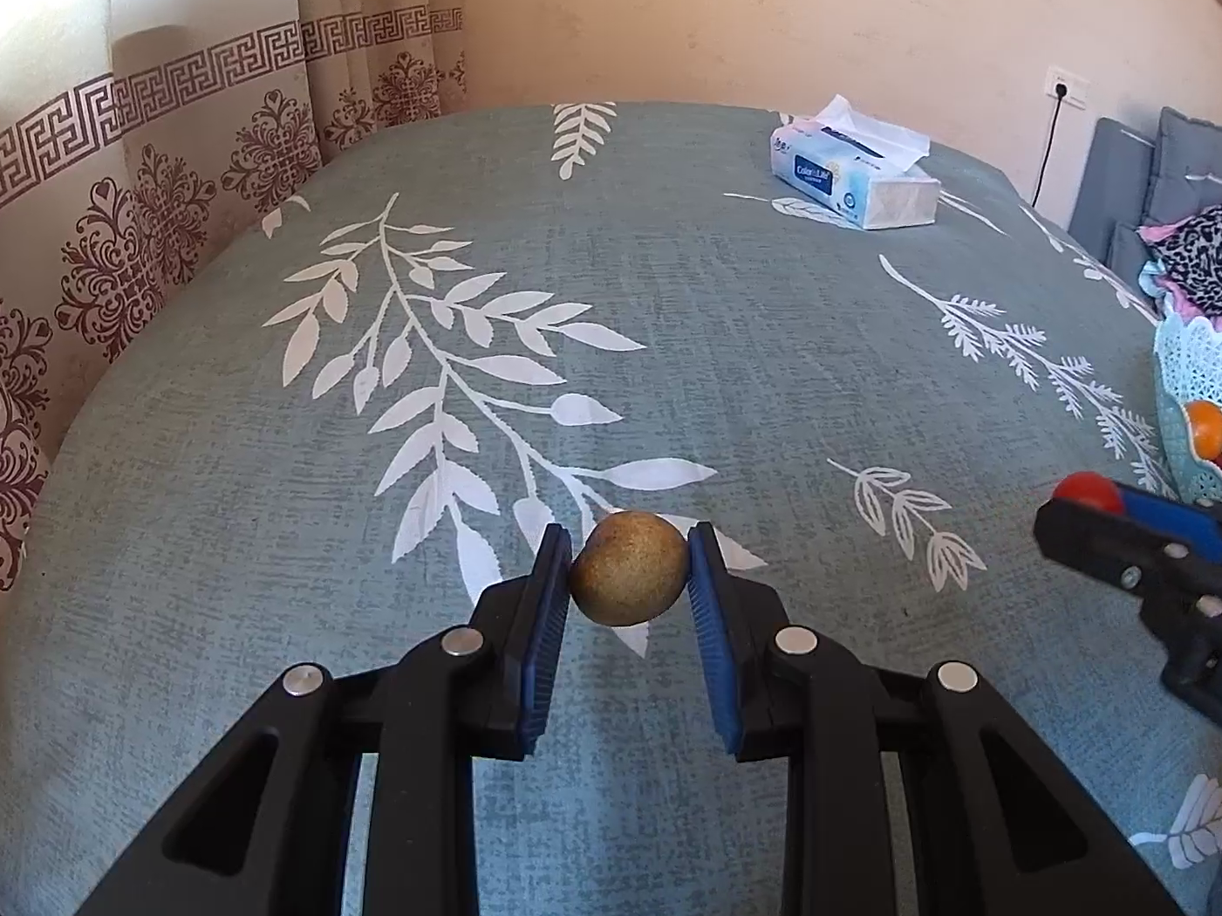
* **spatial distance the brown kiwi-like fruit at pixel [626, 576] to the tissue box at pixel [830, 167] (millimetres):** 367
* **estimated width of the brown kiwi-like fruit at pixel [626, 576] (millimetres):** 23
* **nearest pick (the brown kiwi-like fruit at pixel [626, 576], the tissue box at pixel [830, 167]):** brown kiwi-like fruit
